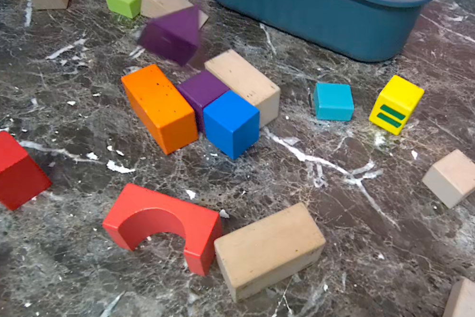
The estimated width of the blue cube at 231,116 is 4.2 centimetres.
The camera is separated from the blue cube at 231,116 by 23.2 centimetres.
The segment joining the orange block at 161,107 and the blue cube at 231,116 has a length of 5.1 centimetres.
